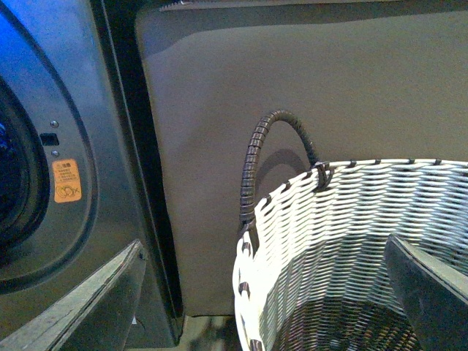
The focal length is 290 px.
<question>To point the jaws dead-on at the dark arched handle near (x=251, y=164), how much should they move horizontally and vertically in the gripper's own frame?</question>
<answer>5 mm right; 35 mm down</answer>
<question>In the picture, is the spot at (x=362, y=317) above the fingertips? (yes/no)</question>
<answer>no</answer>
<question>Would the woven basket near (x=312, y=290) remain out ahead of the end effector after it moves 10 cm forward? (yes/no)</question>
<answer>yes</answer>
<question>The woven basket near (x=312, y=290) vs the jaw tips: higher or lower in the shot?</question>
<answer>lower</answer>
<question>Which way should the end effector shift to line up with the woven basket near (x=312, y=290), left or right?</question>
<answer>right</answer>
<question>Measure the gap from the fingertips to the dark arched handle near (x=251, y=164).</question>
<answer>132 mm</answer>
